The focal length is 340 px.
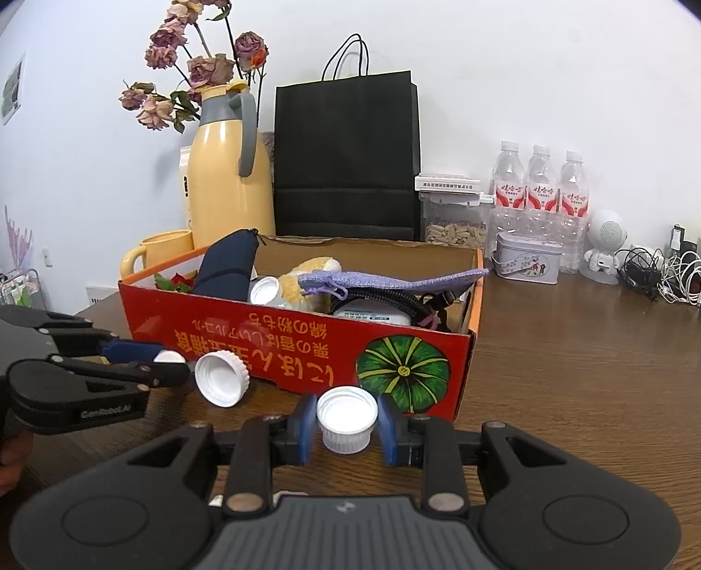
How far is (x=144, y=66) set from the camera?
707 millimetres

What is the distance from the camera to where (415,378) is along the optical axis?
19.9 cm

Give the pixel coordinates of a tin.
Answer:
(528, 264)

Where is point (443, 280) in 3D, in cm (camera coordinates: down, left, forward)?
(-0.4, -6.8, 24.6)

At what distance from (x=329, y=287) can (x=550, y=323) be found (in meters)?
0.27

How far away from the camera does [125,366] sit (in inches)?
6.75

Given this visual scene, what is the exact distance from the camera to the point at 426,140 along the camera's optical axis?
60.3 centimetres

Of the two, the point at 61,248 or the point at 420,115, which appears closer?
the point at 420,115

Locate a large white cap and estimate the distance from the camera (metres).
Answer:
(222, 377), 0.235 metres

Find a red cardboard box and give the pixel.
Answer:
(272, 338)

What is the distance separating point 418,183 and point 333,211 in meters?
0.17

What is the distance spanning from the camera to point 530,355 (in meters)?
0.29

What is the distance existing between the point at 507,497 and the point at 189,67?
2.163 feet

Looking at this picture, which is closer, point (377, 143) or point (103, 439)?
point (103, 439)

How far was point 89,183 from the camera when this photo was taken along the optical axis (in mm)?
902

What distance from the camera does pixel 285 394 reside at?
244mm

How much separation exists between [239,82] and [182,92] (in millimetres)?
250

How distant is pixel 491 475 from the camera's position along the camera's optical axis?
7.2 centimetres

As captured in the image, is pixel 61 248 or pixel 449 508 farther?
pixel 61 248

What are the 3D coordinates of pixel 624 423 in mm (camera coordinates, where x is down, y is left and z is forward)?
(99, -213, 185)
